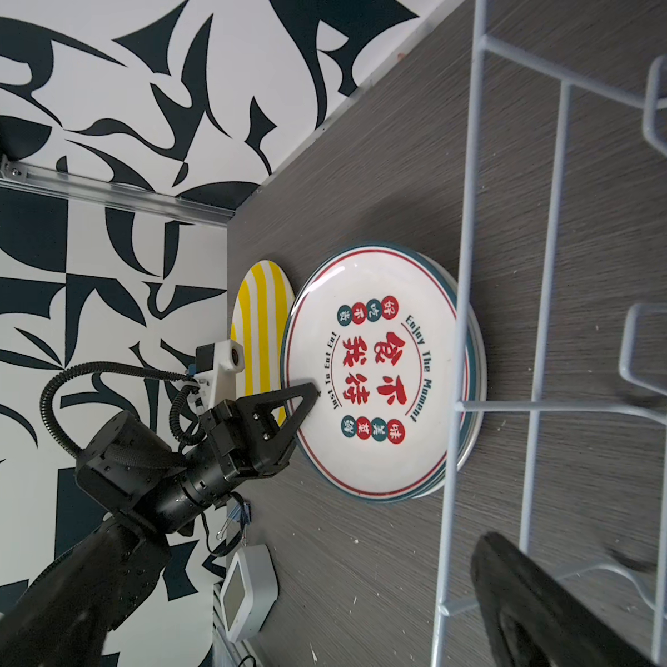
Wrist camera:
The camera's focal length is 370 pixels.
Q1. Still short of the top plate at column 372, row 318 after the jaws advance 10 cm straight ahead?
A1. Yep

Q2. To center the gripper on the top plate at column 372, row 318, go left or right? Answer in a sentence.
A2. For alignment with the top plate at column 372, row 318, the direction of travel is right.

